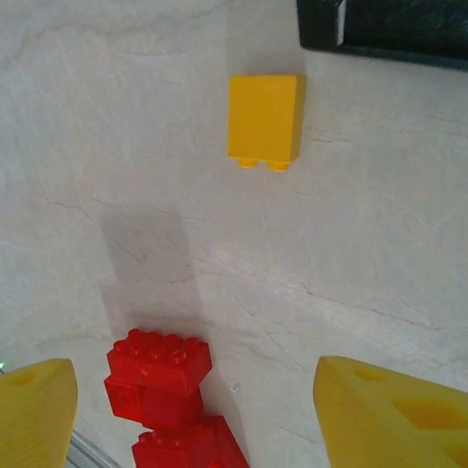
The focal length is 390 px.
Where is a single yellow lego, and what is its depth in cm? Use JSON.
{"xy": [265, 117], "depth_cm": 17.8}
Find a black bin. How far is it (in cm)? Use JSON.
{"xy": [411, 30], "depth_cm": 12.3}
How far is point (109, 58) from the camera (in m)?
0.230
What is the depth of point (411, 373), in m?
0.194
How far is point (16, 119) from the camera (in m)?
0.288
